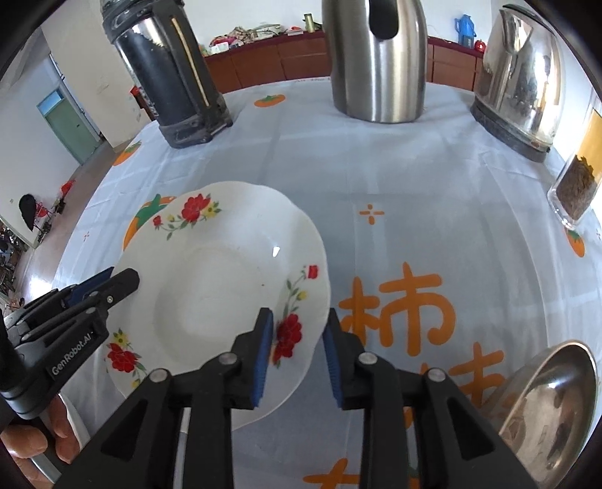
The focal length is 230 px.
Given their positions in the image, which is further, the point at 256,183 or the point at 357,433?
the point at 256,183

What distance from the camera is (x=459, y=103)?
0.25m

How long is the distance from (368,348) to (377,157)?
0.18m

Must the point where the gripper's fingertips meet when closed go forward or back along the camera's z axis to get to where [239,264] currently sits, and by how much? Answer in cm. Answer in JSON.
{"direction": "forward", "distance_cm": 2.9}

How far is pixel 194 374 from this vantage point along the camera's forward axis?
0.07m

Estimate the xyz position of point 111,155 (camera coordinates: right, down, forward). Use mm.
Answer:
(-3091, -1723, 2695)

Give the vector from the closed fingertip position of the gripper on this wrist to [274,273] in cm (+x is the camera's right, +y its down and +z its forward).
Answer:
(-1.4, -2.6, 1.5)

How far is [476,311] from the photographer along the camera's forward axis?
12.0 cm

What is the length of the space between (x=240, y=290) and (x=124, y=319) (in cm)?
9.9

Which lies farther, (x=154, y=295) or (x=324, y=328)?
(x=154, y=295)

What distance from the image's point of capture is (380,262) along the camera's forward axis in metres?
0.15

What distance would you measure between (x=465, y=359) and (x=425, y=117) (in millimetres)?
296

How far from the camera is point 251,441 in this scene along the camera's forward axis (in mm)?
111

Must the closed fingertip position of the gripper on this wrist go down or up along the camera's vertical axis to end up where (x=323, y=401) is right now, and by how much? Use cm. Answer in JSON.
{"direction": "down", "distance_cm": 5.0}

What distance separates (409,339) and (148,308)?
189 mm

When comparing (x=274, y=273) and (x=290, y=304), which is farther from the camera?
(x=274, y=273)

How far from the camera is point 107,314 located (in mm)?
102

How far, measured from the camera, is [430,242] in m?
0.15

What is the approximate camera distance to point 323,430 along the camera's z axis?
109 mm

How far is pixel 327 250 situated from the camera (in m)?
0.17

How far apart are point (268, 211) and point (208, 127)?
0.730 feet

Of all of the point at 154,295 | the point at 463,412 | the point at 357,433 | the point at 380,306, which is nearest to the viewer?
the point at 463,412

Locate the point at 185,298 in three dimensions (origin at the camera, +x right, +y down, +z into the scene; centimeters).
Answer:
(-8.2, 3.1, 15.9)

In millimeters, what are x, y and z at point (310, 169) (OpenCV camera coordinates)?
(16, -86, 212)

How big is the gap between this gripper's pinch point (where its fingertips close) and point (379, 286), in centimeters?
6.0

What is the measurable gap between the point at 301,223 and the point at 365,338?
0.08m

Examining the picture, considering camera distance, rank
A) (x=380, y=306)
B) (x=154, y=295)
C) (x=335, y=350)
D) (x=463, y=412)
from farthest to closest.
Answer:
(x=154, y=295) > (x=380, y=306) > (x=335, y=350) > (x=463, y=412)
